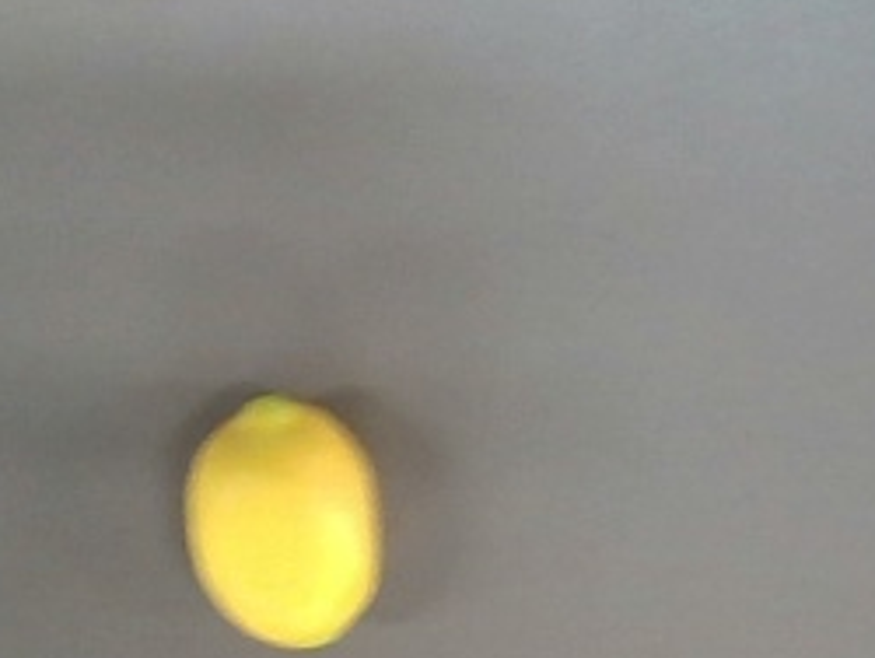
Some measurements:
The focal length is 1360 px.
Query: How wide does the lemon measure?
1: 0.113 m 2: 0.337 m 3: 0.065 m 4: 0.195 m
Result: 3
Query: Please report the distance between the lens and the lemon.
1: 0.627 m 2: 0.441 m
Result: 2
